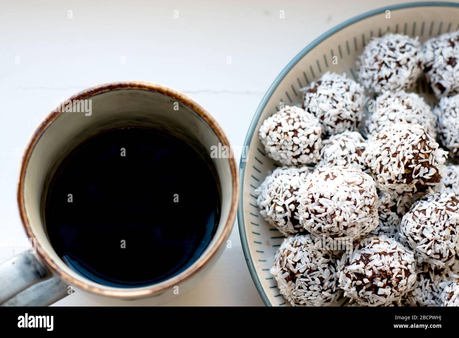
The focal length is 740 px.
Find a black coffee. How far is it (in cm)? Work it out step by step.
Location: (132, 207)
Edges: (46, 226), (218, 186)
Size in the image = √((218 − 46)² + (226 − 186)²) = 177 px
Actual size ≈ 7.0 cm
Depth = focal length × actual size ÷ size in the image = 740 × 7.0 ÷ 177 = 29.3 cm
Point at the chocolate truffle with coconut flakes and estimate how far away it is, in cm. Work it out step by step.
Location: (405, 159)
Edges: (366, 149), (442, 170)
Size in the image = √((442 − 366)² + (170 − 149)²) = 79 px
Actual size ≈ 3.3 cm
Depth = focal length × actual size ÷ size in the image = 740 × 3.3 ÷ 79 = 30.9 cm
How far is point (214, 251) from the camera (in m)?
0.253
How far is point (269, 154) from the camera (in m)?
0.332
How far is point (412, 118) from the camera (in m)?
0.326
